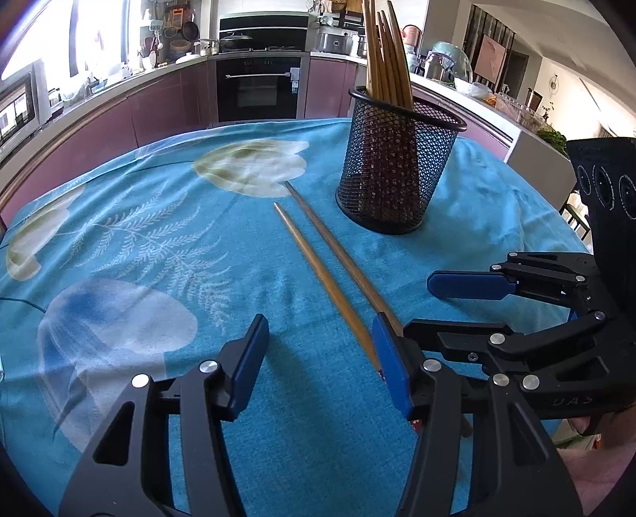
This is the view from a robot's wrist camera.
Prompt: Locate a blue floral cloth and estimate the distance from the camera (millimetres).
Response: column 139, row 247, 151 mm

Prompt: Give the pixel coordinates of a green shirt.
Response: Not in the image.

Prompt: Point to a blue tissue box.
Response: Not found.

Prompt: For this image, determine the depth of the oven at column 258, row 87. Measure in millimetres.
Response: Roughly 1787 mm.

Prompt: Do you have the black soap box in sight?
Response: Nope.

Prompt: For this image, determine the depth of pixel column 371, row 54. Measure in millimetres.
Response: Roughly 148 mm.

